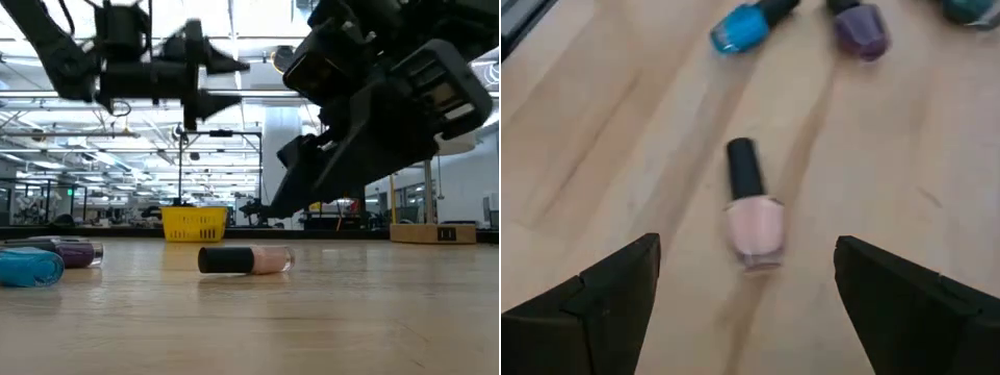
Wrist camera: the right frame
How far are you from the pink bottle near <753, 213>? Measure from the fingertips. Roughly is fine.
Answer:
~0.04 m
